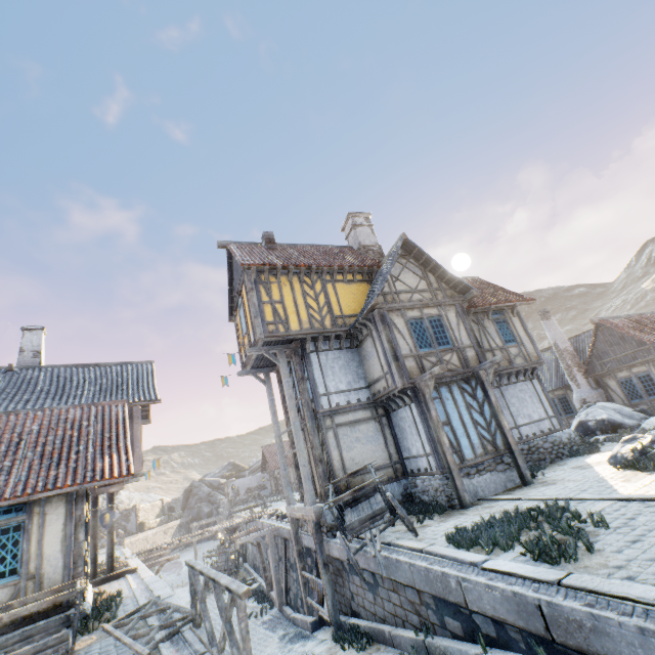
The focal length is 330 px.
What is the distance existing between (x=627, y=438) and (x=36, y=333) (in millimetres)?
25989

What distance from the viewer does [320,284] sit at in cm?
1420

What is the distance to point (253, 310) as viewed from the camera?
12492 millimetres

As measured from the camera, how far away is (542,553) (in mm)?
5340

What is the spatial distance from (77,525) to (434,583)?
9.75 m

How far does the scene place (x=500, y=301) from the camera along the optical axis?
15711 millimetres

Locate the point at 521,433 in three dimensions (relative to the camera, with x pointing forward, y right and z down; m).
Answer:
(13.92, 8.24, 4.50)

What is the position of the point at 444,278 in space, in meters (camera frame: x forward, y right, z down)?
(13.82, 4.95, -2.05)

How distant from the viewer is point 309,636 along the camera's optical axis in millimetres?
10609

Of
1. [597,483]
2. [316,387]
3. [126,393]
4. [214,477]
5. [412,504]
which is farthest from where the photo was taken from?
[214,477]

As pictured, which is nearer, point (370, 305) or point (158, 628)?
point (158, 628)

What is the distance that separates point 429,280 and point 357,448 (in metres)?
7.38

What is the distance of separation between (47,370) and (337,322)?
14755mm

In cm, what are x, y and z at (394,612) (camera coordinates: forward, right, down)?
(757, 155, 659)

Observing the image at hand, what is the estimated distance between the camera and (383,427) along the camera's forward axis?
42.4 feet

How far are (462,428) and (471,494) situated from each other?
2077 mm

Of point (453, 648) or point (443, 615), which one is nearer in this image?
point (453, 648)

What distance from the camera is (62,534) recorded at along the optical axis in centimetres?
905

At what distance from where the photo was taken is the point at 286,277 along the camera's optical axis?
13.7 meters

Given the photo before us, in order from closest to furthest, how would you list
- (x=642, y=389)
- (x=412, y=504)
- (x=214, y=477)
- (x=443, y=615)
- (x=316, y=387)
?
(x=443, y=615) < (x=412, y=504) < (x=316, y=387) < (x=642, y=389) < (x=214, y=477)

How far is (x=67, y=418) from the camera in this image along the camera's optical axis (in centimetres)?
1148

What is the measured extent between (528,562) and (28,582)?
11.6m

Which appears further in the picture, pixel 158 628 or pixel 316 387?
pixel 316 387
